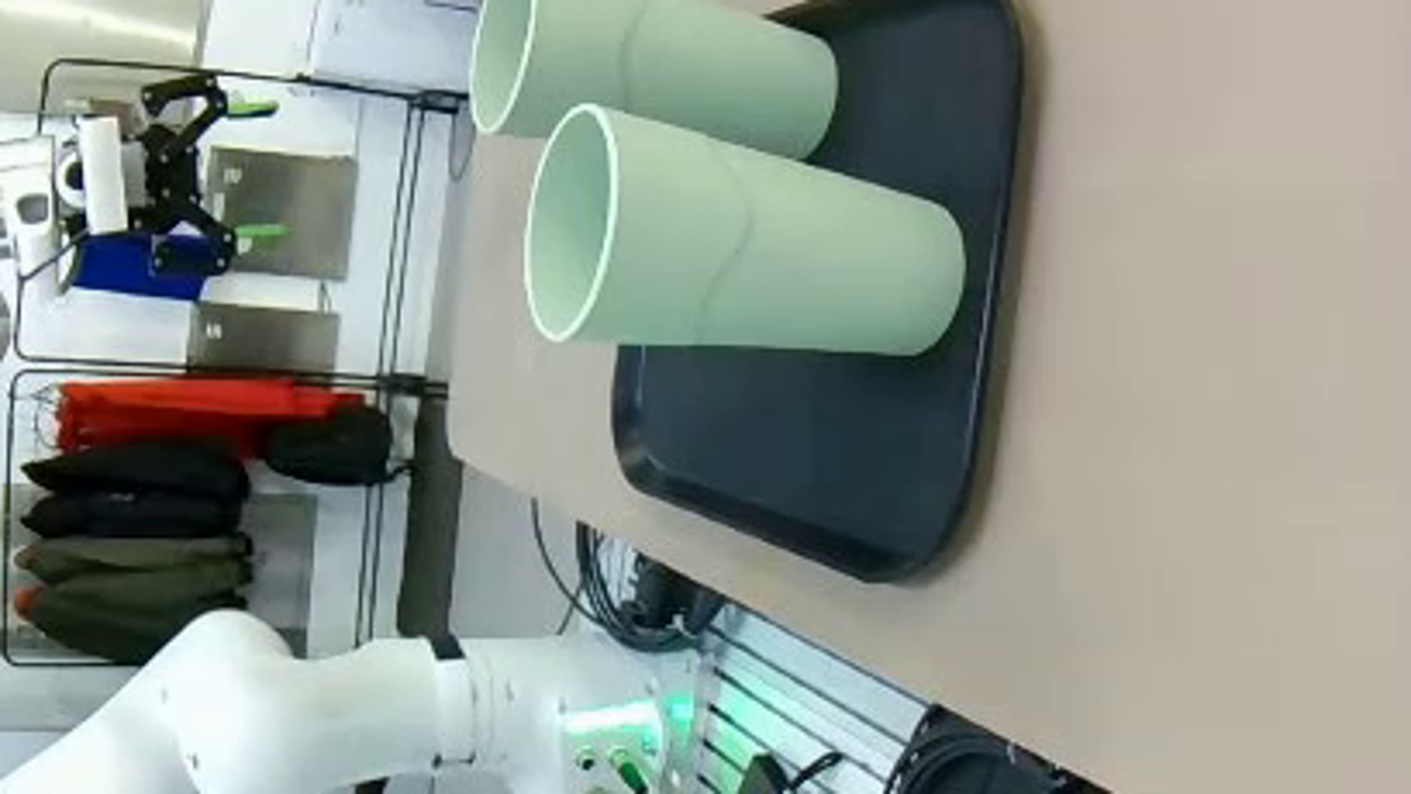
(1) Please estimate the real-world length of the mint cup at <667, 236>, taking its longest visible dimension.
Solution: 17.2 cm
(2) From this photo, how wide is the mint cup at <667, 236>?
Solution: 7.2 cm
